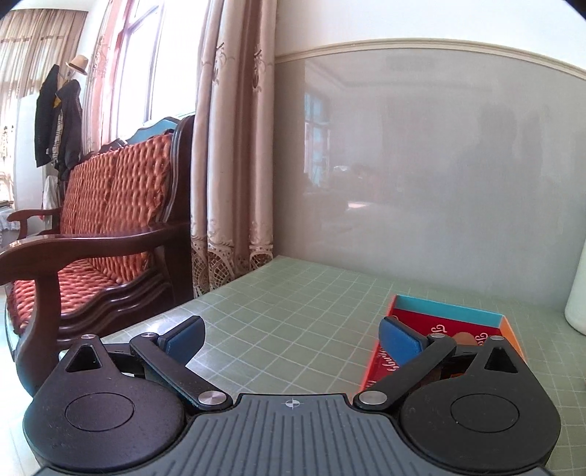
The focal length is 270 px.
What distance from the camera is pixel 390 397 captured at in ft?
0.198

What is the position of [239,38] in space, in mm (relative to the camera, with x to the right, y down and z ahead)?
(-129, -517, 500)

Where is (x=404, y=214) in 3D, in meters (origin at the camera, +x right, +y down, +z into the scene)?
(0.231, -0.080, 0.532)

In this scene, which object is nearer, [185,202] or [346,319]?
[346,319]

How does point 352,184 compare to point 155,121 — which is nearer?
point 352,184

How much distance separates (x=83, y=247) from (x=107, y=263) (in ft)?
1.646

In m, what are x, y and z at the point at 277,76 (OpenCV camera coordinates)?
(-0.040, -0.463, 0.612)

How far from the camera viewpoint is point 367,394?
62mm

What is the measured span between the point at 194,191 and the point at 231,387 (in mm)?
482

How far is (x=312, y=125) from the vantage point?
0.596 meters

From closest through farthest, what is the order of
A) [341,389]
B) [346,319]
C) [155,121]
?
[341,389] → [346,319] → [155,121]

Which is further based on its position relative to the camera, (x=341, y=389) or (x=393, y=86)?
(x=393, y=86)

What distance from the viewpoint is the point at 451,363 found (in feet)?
0.263

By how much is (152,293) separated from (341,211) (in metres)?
0.529

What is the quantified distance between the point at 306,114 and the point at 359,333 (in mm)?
508

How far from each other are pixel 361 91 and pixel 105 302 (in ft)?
2.569

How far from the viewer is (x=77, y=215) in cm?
111.0

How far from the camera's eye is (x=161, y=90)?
102.9cm

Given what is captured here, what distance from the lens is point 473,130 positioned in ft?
1.361

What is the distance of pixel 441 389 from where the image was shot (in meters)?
0.059

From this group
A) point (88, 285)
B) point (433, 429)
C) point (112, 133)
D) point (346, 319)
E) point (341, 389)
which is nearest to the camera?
point (433, 429)

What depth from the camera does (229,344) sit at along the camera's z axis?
31.2 cm

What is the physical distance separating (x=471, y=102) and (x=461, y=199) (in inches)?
8.07
